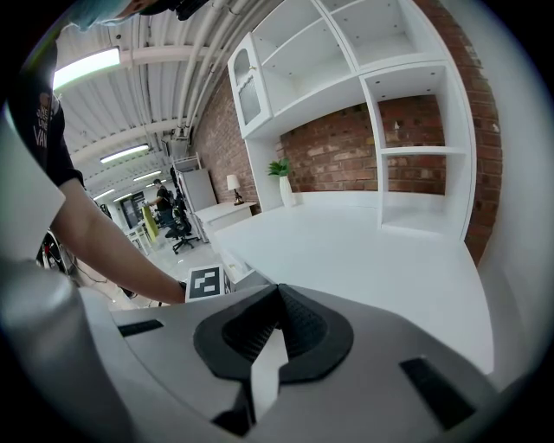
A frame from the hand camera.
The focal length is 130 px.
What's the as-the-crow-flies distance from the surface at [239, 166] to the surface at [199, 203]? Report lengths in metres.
Somewhere around 1.43 metres.
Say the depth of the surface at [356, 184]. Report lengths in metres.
Estimated at 0.67 metres.
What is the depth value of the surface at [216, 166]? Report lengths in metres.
Roughly 2.14 metres.
